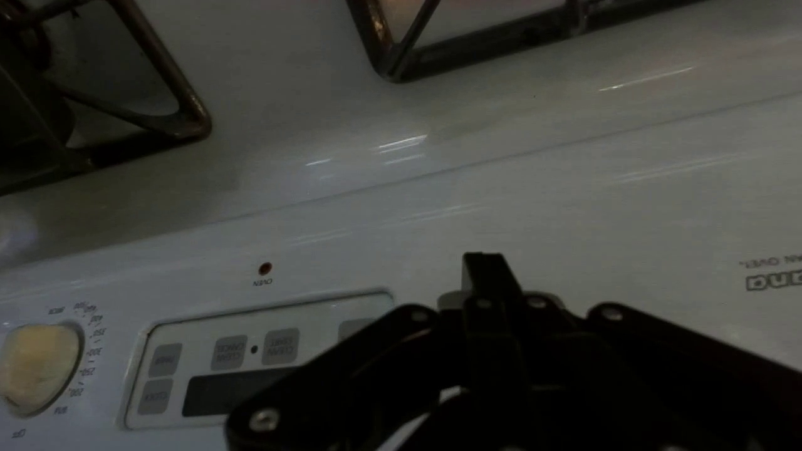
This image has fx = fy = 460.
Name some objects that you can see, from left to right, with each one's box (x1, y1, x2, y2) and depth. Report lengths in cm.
- white gas stove: [0, 0, 802, 451], 19.6 cm
- black metal burner grate: [0, 0, 212, 194], 29.6 cm
- black metal burner grate: [345, 0, 705, 83], 29.6 cm

